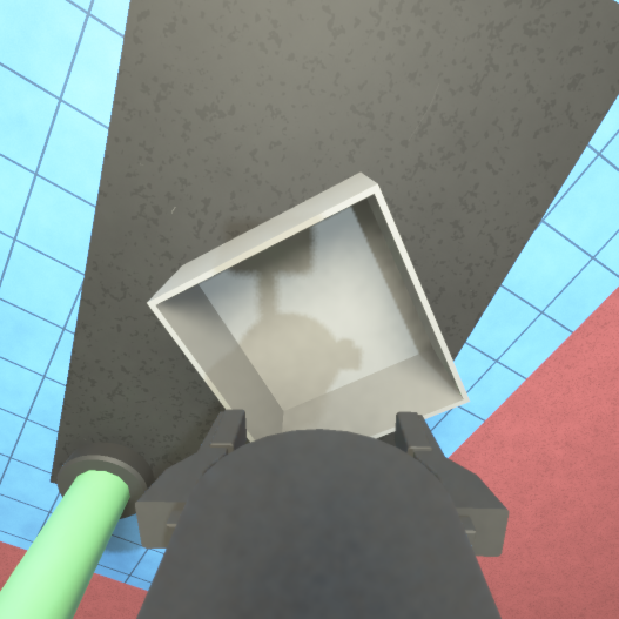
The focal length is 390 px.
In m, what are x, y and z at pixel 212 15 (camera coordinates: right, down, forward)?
(-0.063, -0.190, 0.247)

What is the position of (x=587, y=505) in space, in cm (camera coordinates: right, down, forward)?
(98.8, 69.6, 137.8)

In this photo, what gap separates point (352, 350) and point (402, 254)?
0.134 meters

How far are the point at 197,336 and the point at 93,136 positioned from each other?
16.2cm

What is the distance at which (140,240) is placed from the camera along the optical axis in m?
0.307

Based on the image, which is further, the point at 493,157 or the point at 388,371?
the point at 388,371

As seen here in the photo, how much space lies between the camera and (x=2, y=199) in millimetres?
294

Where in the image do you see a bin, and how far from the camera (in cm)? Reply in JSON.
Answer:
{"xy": [314, 321], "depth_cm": 33.5}

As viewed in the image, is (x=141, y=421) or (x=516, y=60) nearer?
(x=516, y=60)

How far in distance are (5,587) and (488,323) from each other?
0.425 m

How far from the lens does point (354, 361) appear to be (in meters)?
0.351

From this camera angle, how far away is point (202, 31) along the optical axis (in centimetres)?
25.0

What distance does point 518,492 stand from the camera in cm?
134.9

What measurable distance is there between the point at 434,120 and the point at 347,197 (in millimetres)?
107

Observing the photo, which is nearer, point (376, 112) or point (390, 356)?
point (376, 112)

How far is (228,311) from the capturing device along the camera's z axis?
0.330 m

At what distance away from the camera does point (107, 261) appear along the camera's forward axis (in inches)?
12.38

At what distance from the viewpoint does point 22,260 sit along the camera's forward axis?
31.4 cm
